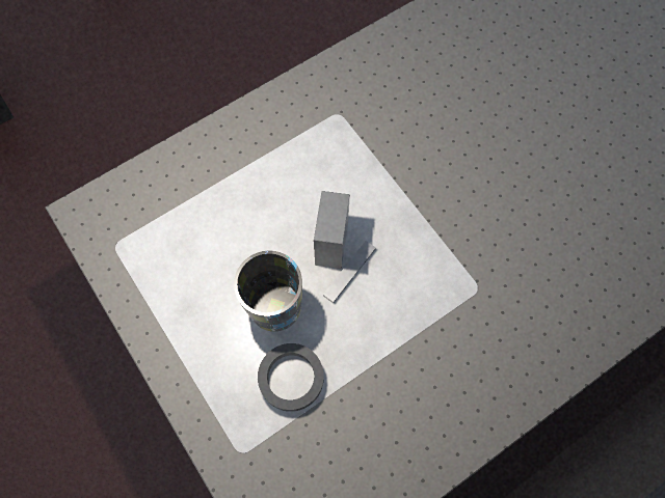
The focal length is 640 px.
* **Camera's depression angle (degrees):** 69
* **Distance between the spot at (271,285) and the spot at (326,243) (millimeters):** 148
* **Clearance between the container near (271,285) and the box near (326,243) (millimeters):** 49
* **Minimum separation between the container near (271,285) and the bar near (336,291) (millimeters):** 38
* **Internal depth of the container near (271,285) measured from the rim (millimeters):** 124
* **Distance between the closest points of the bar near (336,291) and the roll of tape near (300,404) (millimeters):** 92
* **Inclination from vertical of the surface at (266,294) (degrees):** 90
